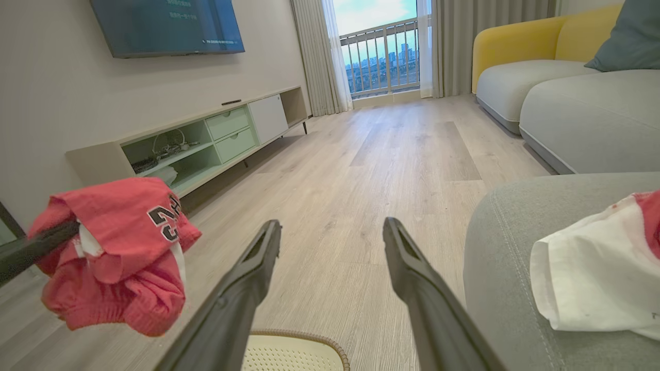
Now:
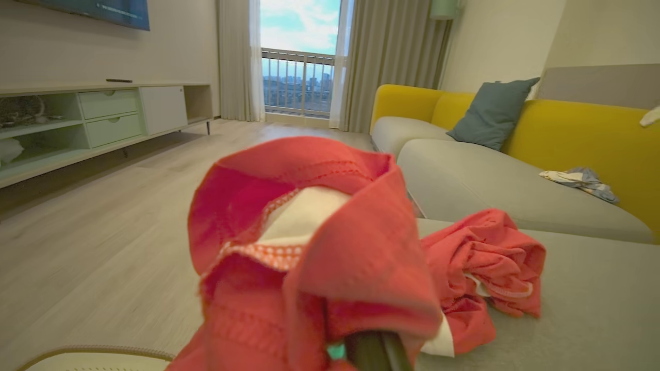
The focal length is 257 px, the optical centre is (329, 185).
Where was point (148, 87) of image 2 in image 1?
[254, 102]
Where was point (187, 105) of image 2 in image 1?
[285, 110]
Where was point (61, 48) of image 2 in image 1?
[185, 87]
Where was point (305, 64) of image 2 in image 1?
[385, 37]
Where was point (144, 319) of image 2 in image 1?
[291, 304]
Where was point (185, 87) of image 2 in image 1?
[281, 95]
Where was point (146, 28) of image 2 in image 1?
[242, 49]
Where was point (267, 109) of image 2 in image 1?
[353, 96]
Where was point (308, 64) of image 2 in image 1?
[388, 37]
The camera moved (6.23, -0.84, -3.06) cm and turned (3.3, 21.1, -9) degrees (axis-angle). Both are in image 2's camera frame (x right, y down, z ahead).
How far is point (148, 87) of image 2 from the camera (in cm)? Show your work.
Same point in image 1: (254, 102)
Lens distortion: small
Corrected for the turn = (254, 102) rotated by (-3.3, -21.1, 9) degrees = (153, 83)
Parallax in x = 153 - 148 = 5 px, too small to triangulate
Depth by eye: about 163.9 cm
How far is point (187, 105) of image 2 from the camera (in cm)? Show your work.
Same point in image 1: (285, 110)
Lens distortion: small
Corrected for the turn = (285, 110) rotated by (-3.3, -21.1, 9) degrees = (192, 102)
Parallax in x = 192 - 187 = 5 px, too small to triangulate
Depth by eye: about 230.4 cm
